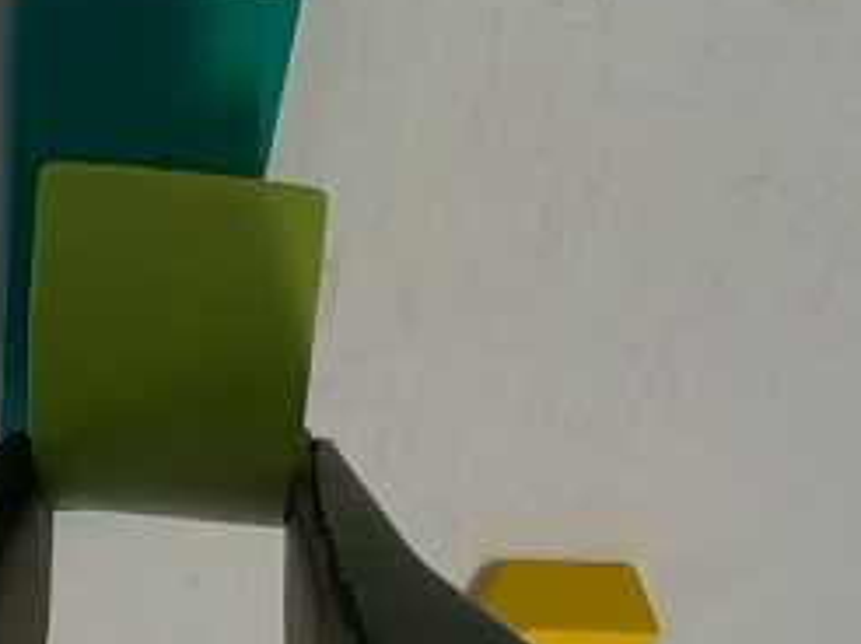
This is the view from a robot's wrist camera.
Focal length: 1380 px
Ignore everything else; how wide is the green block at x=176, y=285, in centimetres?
2.4

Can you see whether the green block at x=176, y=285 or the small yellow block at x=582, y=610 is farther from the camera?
small yellow block

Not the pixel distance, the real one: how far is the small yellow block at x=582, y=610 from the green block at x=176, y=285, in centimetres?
12.0

